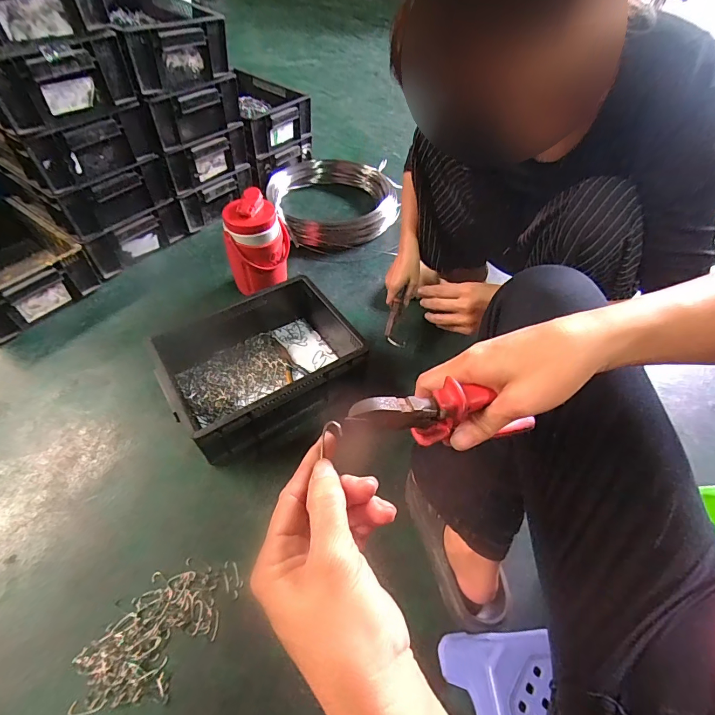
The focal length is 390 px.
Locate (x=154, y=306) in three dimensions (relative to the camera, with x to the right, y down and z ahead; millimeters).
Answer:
(-481, -122, 929)

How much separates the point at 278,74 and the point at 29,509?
222.2cm

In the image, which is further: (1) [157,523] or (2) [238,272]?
(2) [238,272]

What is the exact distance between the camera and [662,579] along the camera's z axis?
32.4cm

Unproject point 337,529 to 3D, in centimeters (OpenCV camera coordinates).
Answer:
(-1.0, 8.5, 19.5)

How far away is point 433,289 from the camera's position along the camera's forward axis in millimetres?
530

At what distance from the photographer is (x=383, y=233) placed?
1087 millimetres

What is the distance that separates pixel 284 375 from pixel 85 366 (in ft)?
1.369

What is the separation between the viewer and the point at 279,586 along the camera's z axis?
0.190m

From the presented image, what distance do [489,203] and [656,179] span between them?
257 mm

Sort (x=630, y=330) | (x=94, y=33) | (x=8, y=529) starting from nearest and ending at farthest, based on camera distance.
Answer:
1. (x=630, y=330)
2. (x=8, y=529)
3. (x=94, y=33)

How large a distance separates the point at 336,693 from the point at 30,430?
31.72 inches

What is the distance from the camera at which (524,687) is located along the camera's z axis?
39.6cm

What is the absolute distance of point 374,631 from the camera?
0.173m

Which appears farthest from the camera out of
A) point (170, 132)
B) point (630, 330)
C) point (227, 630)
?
point (170, 132)

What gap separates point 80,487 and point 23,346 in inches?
15.56

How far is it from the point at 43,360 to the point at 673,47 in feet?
3.693

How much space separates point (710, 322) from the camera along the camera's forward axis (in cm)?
23.9

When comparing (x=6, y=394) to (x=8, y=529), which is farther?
(x=6, y=394)

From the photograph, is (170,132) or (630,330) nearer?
(630,330)

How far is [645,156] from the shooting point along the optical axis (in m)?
0.450

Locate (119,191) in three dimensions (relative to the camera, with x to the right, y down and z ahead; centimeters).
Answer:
(-53.3, -37.2, 87.8)

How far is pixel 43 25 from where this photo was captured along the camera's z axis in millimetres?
648
